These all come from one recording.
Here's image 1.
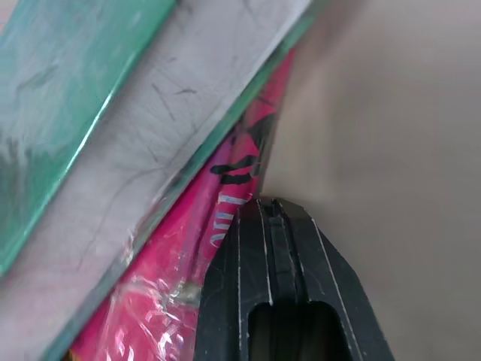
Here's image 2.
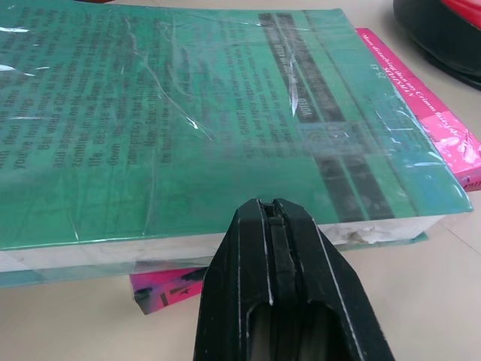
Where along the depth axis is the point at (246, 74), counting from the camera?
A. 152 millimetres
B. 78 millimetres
A
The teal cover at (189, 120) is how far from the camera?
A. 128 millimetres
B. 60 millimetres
A
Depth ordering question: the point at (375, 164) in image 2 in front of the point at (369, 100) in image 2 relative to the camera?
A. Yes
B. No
A
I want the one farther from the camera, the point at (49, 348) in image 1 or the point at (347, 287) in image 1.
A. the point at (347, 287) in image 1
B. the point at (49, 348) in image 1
B
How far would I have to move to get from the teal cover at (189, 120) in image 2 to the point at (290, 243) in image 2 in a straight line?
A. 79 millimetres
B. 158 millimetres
A
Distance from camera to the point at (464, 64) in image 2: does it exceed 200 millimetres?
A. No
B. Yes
B
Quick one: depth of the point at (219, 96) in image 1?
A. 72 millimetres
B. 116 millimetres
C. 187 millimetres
A
